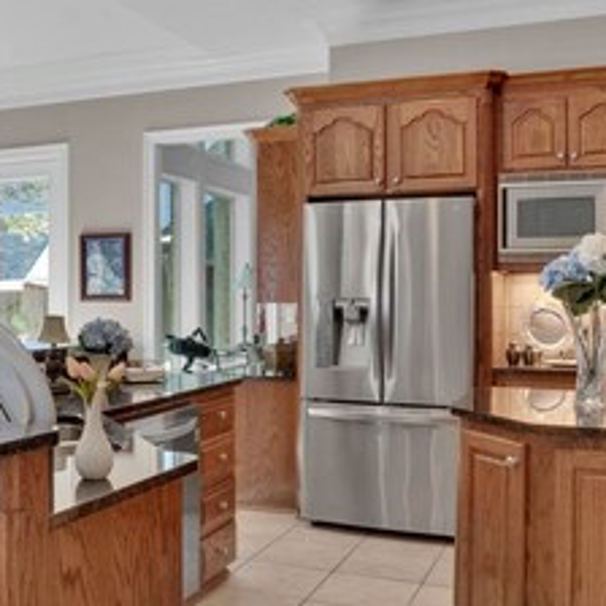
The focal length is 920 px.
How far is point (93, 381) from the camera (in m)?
2.007
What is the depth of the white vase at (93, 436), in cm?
194.9
